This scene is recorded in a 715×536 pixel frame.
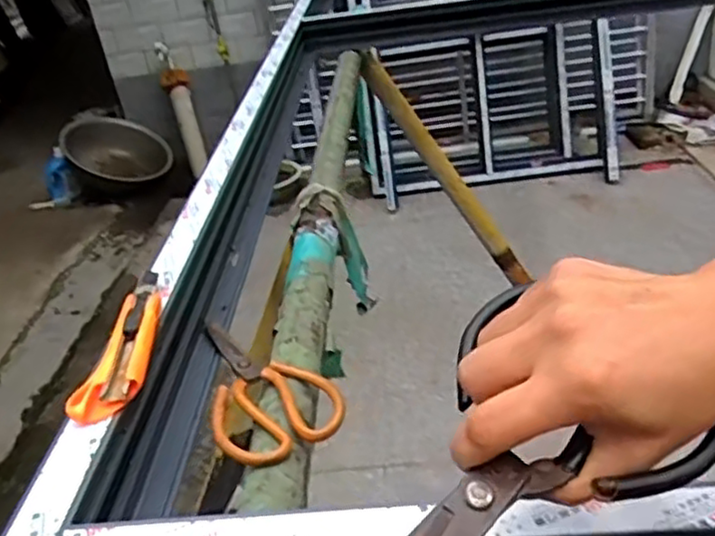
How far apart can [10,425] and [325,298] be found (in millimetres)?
1977

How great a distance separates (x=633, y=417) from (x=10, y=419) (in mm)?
2430

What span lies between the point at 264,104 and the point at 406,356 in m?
1.389

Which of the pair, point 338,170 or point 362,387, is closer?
point 338,170

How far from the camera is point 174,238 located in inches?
27.12

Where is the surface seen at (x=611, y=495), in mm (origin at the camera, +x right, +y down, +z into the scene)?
(106, 95, 290)

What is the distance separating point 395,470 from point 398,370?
1.335ft

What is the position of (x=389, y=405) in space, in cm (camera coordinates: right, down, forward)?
(9.8, 41.7, 210.8)

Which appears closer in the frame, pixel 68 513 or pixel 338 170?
pixel 68 513

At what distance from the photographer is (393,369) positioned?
2268mm

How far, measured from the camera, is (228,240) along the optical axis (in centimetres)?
79.1

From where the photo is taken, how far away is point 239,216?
84.1 centimetres

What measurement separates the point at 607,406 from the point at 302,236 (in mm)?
568

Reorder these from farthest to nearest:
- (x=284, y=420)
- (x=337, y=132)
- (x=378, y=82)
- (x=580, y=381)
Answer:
1. (x=378, y=82)
2. (x=337, y=132)
3. (x=284, y=420)
4. (x=580, y=381)

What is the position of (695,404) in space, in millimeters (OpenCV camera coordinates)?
(137, 55, 280)

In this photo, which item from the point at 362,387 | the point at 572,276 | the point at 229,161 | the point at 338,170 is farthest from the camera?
the point at 362,387

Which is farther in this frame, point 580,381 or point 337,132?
point 337,132

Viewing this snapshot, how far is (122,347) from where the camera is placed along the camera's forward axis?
0.518 metres

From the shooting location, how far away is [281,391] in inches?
22.38

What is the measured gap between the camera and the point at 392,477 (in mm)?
1925

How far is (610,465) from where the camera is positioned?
0.958 feet

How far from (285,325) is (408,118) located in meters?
1.249

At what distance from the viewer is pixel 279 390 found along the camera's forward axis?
571mm
